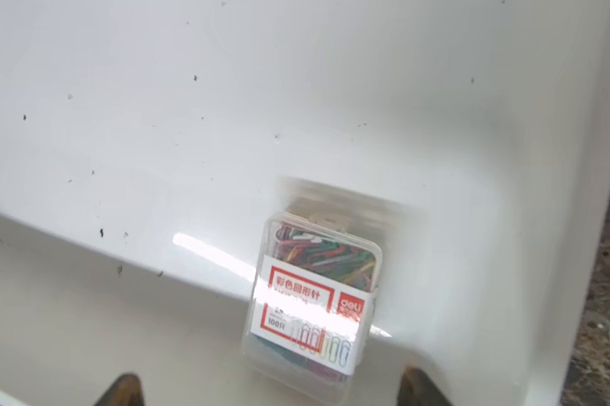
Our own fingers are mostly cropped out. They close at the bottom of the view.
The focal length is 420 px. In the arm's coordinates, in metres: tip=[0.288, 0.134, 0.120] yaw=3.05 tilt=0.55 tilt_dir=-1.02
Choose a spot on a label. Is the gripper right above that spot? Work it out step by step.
Label: at (306, 316)
Where the gripper would land: (341, 287)
Error right in the picture ≈ -0.015 m
Error up in the picture ≈ -0.013 m
Picture right, in the arm's axes = (cos(yaw), sin(yaw)) = (cos(3.05), sin(3.05)) = (-0.996, 0.091)
Picture up, in the arm's axes = (-sin(yaw), cos(yaw)) = (-0.091, -0.996)
Move = error right · picture right + error up · picture up = -0.015 · (-0.996, 0.091) + (-0.013) · (-0.091, -0.996) = (0.016, 0.012) m
Target = tip + move = (0.288, 0.134) + (0.016, 0.012) = (0.304, 0.146) m
Distance to move = √(0.016² + 0.012²) = 0.02000 m
Lined up (within 0.02 m)? 0.02000 ≥ 0.02, so no
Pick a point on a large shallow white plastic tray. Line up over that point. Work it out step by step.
Large shallow white plastic tray: at (160, 4)
Where the gripper would land: (341, 287)
Error right in the picture ≈ -0.100 m
Error up in the picture ≈ 0.122 m
Picture right, in the arm's axes = (cos(yaw), sin(yaw)) = (cos(3.05), sin(3.05)) = (-0.996, 0.091)
Picture up, in the arm's axes = (-sin(yaw), cos(yaw)) = (-0.091, -0.996)
Move = error right · picture right + error up · picture up = -0.100 · (-0.996, 0.091) + 0.122 · (-0.091, -0.996) = (0.088, -0.131) m
Target = tip + move = (0.288, 0.134) + (0.088, -0.131) = (0.376, 0.003) m
Distance to move = √(0.088² + (-0.131)²) = 0.158 m
Already lined up (within 0.02 m)? 0.158 ≥ 0.02, so no
